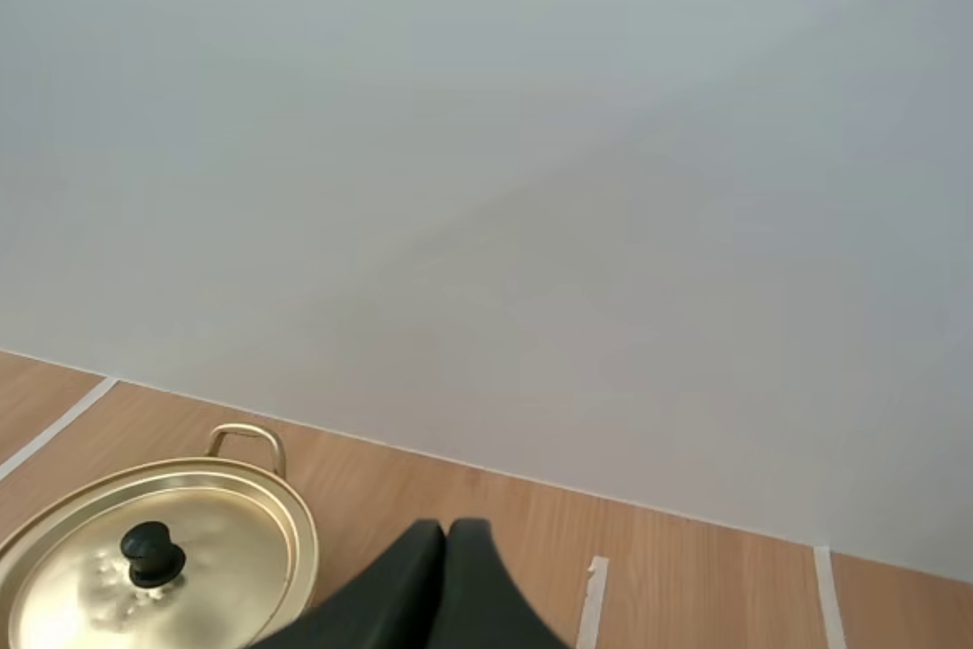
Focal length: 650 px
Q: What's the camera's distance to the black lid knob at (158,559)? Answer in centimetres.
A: The camera is 33.0 cm from the black lid knob at (158,559).
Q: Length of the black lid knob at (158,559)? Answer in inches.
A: Best guess, 1.3 in.
